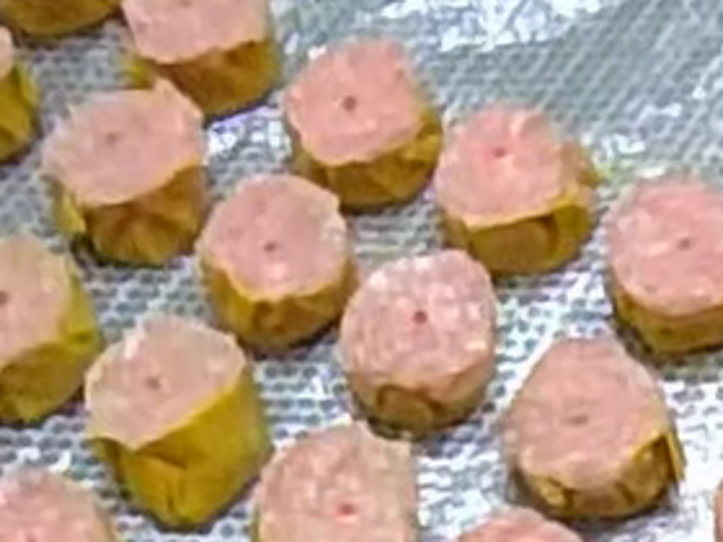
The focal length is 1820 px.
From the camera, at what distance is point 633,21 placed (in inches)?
19.74

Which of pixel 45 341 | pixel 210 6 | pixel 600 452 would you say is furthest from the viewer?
pixel 210 6

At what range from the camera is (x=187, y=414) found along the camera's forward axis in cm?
42.5

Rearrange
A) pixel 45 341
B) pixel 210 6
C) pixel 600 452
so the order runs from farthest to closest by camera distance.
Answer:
pixel 210 6, pixel 45 341, pixel 600 452

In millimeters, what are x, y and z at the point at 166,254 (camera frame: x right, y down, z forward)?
(-50, -4, 474)

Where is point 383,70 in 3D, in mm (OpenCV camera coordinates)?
(6, -52, 474)

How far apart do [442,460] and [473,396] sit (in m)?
0.02

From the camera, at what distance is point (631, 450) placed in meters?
0.40

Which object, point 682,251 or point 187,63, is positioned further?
point 187,63

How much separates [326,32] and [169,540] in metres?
0.15

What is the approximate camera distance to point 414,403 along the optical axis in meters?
0.43

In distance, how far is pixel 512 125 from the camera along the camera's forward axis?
458 mm

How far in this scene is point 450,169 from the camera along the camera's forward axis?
0.46 metres

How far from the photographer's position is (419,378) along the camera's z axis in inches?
16.80

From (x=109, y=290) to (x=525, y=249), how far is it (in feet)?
0.36

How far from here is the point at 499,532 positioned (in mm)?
401

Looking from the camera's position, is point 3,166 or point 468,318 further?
point 3,166

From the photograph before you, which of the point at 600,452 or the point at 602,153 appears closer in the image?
the point at 600,452

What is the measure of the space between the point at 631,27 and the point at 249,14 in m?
0.11

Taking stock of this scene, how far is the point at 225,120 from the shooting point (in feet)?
1.62

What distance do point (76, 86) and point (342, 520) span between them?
6.56 inches

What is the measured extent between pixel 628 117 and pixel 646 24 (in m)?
0.03

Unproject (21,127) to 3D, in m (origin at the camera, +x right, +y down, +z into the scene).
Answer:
(-0.090, -0.038, 0.491)
